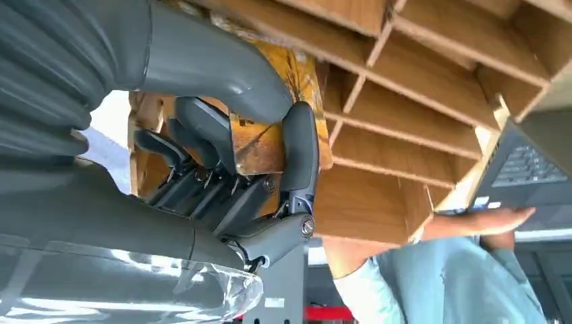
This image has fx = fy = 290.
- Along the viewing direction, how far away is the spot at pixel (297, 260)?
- Approx. 101.0 cm.
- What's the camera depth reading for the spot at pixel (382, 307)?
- Approx. 53.7 cm.
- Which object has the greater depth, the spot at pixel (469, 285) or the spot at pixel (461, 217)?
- The spot at pixel (469, 285).
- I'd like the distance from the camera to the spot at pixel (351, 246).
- Approx. 47.9 cm.
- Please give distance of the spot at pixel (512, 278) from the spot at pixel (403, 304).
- Approx. 28.1 cm.
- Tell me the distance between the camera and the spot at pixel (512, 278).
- Approx. 65.1 cm.
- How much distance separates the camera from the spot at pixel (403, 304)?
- Approx. 58.8 cm.
